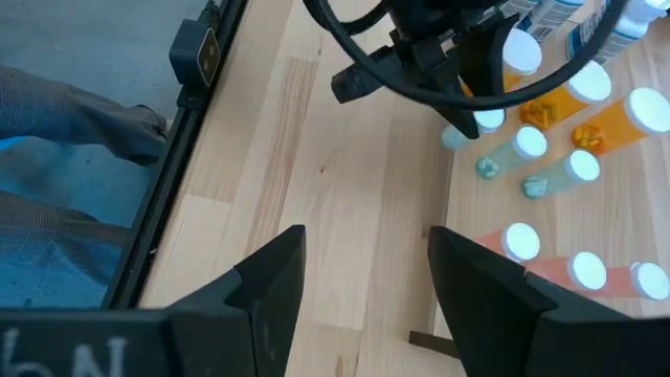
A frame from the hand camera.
Need depth of the white cap at 587,270 from the camera. 24.3 cm.
How wide do my fingers need to spread to hold the white cap at 587,270? 2.8 cm.
How far from the orange bottle at 584,90 is the white cap at 587,270? 15.7 cm.
